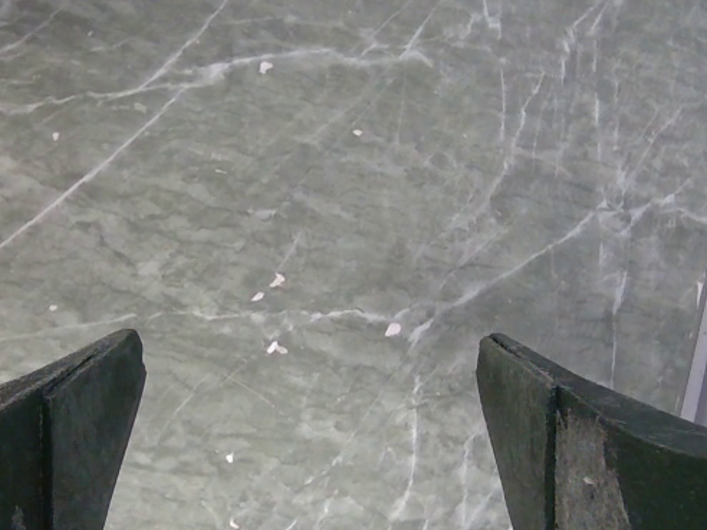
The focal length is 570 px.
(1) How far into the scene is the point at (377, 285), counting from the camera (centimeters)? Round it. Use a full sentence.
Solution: The camera sees the point at (377, 285) at a depth of 36 centimeters.
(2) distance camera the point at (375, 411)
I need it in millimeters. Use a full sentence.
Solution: In this image, the depth of the point at (375, 411) is roughly 339 millimeters.
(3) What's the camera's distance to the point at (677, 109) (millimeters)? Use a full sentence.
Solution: From the viewpoint of this photo, the point at (677, 109) is 434 millimeters away.
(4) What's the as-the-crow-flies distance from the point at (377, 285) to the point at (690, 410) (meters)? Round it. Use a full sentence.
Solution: The straight-line distance between the point at (377, 285) and the point at (690, 410) is 0.23 meters.
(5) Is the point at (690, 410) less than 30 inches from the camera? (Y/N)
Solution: Y.
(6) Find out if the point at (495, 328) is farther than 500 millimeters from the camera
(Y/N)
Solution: N.
